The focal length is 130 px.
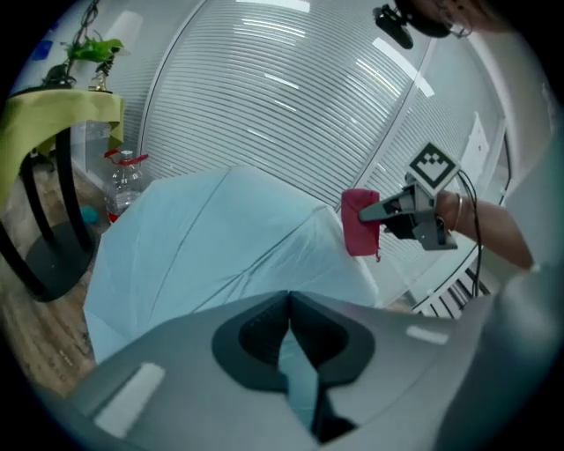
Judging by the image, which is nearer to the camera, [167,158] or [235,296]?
[235,296]

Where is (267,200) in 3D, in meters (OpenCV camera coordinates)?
(-0.033, -0.050, 0.267)

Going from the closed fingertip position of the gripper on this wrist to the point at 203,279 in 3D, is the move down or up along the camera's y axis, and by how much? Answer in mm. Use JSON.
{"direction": "down", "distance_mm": 22}

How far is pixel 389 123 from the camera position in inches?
15.78

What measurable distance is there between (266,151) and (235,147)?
0.437ft

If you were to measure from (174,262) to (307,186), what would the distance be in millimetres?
534

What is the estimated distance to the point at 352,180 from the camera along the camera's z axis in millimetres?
545

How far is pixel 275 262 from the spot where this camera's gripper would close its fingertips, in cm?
9.5

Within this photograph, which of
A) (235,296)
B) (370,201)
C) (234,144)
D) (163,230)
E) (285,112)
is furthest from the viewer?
(234,144)

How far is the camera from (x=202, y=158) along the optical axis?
51.1 cm

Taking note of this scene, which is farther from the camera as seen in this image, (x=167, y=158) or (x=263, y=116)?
(x=167, y=158)

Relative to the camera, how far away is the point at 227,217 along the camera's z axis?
0.22 metres

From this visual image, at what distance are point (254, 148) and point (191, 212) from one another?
0.41 m

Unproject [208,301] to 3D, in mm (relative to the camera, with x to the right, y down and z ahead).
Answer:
(-99, 101, 147)

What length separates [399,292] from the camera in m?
0.97

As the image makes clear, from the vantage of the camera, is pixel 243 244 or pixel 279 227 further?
pixel 279 227

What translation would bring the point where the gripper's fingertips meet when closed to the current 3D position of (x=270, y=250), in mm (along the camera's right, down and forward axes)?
(-29, -12, 100)

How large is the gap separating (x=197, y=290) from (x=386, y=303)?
64.99 inches

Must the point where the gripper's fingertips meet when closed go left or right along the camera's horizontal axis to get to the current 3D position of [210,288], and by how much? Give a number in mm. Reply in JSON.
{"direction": "left", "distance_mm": 107}

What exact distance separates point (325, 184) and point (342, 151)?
15.7cm

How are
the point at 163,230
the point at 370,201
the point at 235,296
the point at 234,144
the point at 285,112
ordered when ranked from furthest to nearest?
the point at 234,144 > the point at 285,112 > the point at 370,201 > the point at 163,230 > the point at 235,296

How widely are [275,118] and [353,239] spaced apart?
512 mm

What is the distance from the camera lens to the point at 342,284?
0.22m

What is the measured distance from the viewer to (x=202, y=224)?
0.20 meters

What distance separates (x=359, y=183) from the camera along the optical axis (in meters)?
0.54

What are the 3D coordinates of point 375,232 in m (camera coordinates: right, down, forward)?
(0.186, 0.016, 0.239)

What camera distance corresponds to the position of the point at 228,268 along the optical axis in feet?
0.58
